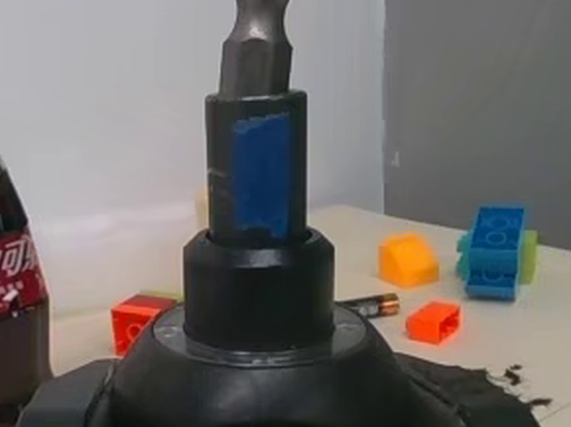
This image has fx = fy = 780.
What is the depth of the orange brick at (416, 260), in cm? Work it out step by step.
Physical size: about 4.0 cm
Opposite edges: (379, 260), (436, 260)
Size in pixels = 436 - 379 = 57 px
Depth = focal length * physical size / size in pixels = 780 * 4.0 / 57 = 54.7 cm
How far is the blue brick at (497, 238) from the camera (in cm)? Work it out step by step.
Physical size: about 3.1 cm
Opposite edges: (472, 236), (521, 241)
Size in pixels = sqrt((521 - 472)^2 + (241 - 236)^2) = 49 px
Depth = focal length * physical size / size in pixels = 780 * 3.1 / 49 = 49.3 cm
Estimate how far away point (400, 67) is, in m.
0.803
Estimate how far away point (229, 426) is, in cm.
7.7
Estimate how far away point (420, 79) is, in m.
0.789
